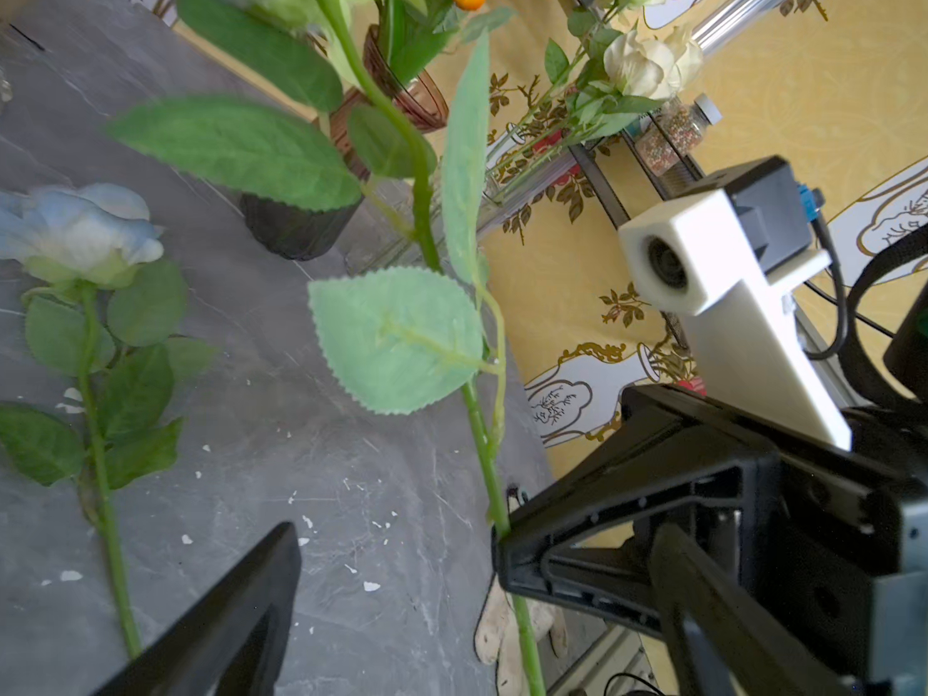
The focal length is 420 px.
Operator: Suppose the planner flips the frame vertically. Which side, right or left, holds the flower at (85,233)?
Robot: Left
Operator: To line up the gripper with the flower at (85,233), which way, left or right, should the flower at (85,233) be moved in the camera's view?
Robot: Right
